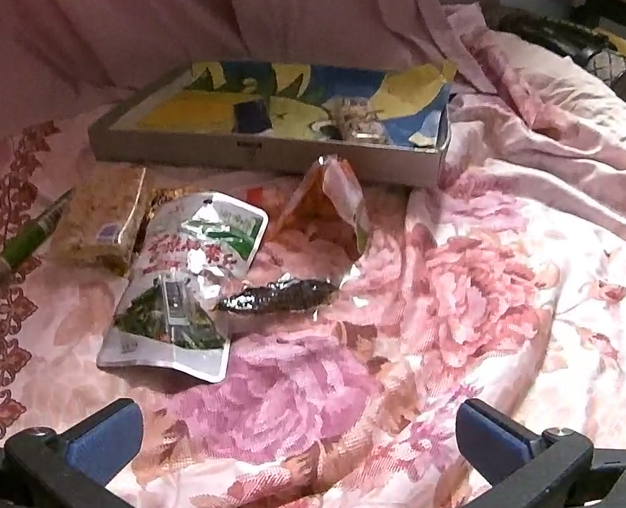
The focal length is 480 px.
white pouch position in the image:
column 181, row 287
